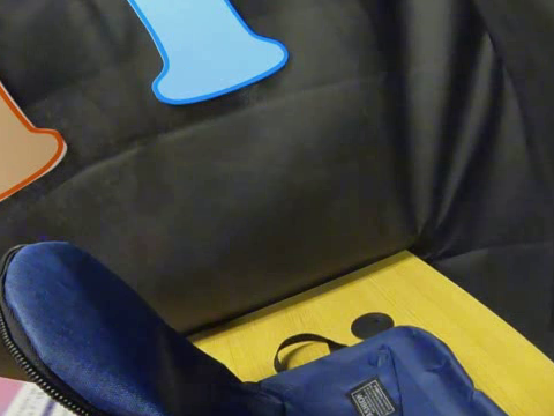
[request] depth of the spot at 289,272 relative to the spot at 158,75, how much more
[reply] Around 5.4 inches deeper.
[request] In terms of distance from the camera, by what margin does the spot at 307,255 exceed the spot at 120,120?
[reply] Just about 5.6 inches.
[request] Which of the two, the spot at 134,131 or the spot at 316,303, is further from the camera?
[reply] I think the spot at 316,303.
